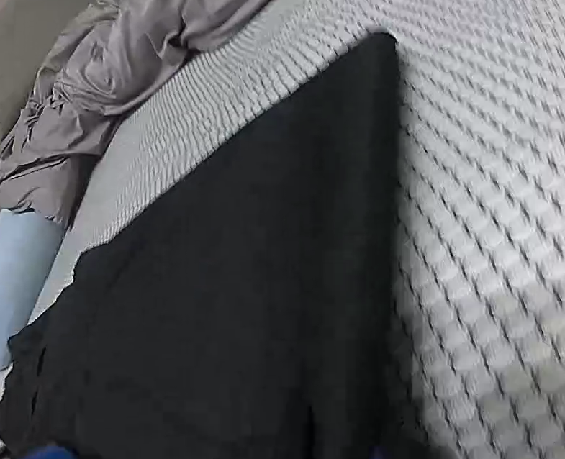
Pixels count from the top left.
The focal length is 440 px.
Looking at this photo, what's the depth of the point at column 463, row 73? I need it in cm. ~18.1 cm
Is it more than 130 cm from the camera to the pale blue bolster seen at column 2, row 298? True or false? false
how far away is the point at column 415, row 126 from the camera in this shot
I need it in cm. ~18.7 cm
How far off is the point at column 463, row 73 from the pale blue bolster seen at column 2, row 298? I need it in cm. ~89.6 cm
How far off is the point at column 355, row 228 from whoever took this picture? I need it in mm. ~154 mm
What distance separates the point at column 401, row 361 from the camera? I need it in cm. ~13.4 cm
